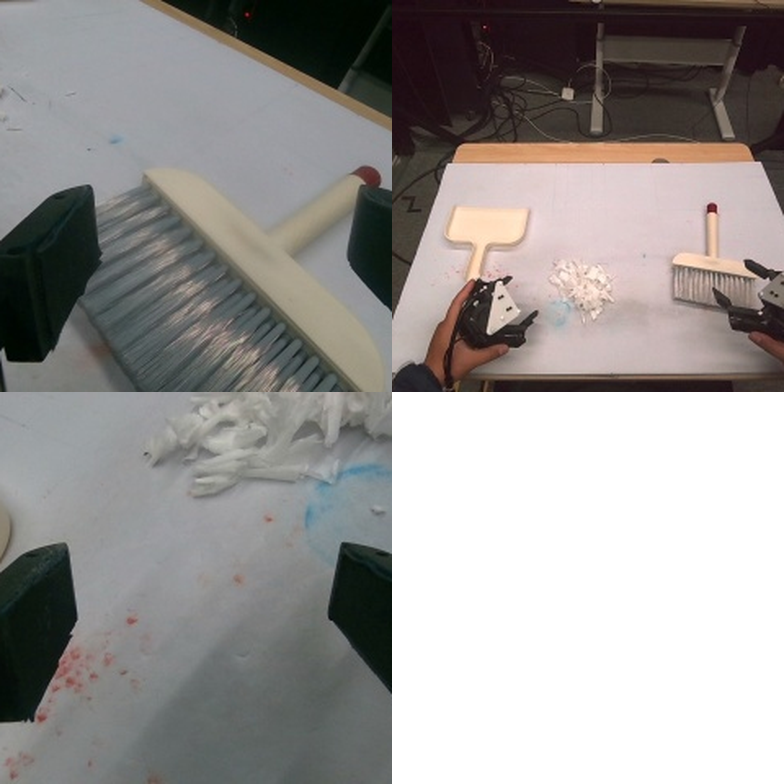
<question>Find the distance between point x=224, y=708 and the camera.</question>
<answer>11.8 cm</answer>
<question>Find the difference in distance from the camera, point x=321, y=485 versus point x=273, y=666.</question>
<answer>2.7 cm</answer>
<question>Depth reading at point x=226, y=675?</question>
<answer>12.2 cm</answer>
<question>Would you say point x=391, y=624 lies more than 4.1 cm from where the camera is? Write 1 for yes and 0 for no.</question>
<answer>1</answer>
